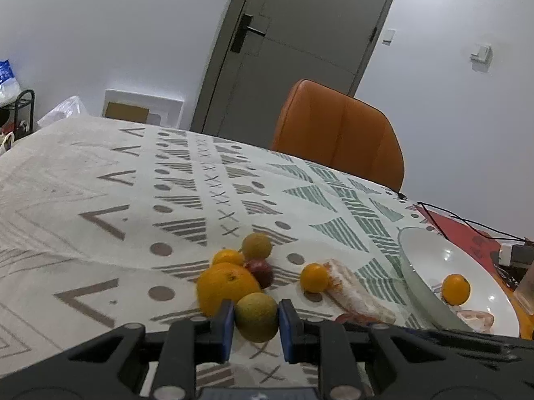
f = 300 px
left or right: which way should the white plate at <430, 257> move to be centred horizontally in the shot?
left
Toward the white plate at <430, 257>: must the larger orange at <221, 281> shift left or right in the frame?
right
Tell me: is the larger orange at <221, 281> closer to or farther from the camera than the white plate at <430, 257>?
closer
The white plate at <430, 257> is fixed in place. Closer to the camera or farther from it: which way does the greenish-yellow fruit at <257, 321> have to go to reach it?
farther
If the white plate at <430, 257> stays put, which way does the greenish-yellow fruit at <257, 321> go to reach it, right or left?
right
